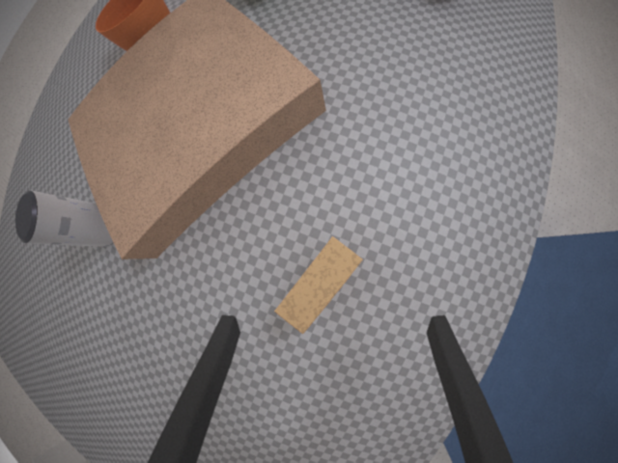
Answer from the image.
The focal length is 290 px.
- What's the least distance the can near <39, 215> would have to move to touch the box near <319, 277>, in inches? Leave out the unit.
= 9.4
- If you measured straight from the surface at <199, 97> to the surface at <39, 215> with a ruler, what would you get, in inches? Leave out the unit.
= 7.7
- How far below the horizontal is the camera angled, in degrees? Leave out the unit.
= 81
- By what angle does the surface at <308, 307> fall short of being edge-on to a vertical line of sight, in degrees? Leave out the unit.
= 90
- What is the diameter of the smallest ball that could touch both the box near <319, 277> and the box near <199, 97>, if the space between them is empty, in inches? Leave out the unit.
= 4.4
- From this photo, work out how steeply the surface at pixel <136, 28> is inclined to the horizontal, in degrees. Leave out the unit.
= 86
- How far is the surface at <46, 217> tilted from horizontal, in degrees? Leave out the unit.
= 90
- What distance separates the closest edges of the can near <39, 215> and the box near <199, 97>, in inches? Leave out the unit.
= 0.8
